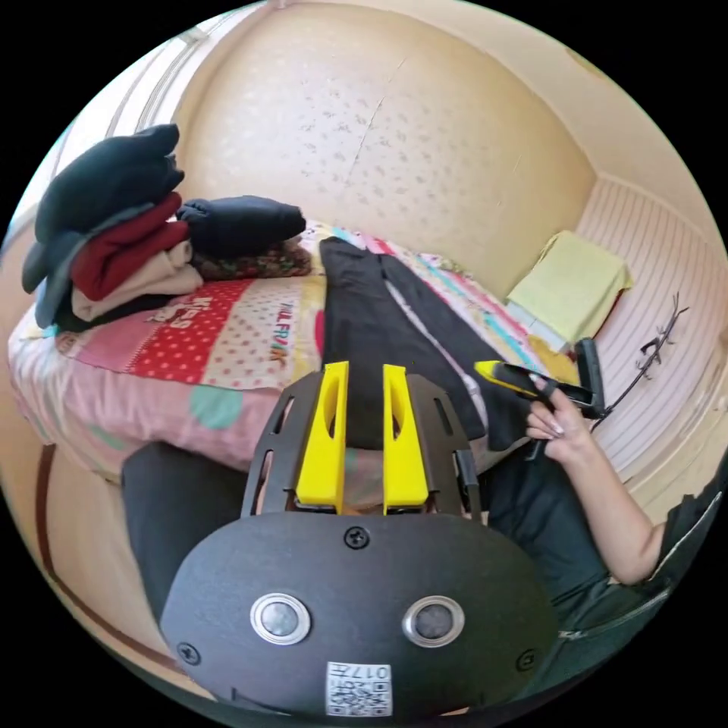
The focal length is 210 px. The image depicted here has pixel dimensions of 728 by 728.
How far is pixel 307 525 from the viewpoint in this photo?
48 millimetres

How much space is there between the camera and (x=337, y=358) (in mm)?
376

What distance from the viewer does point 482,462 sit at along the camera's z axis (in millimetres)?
476

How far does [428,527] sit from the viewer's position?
4.8 cm

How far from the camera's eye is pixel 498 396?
18.73 inches

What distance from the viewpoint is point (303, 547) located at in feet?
0.141

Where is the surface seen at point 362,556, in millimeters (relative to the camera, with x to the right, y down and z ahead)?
(-2, 46, 42)

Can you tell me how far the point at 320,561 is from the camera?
0.133ft

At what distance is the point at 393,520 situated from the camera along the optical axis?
0.050 m

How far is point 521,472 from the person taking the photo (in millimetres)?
444

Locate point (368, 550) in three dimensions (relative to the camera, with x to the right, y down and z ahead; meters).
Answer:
(0.000, 0.045, 0.044)
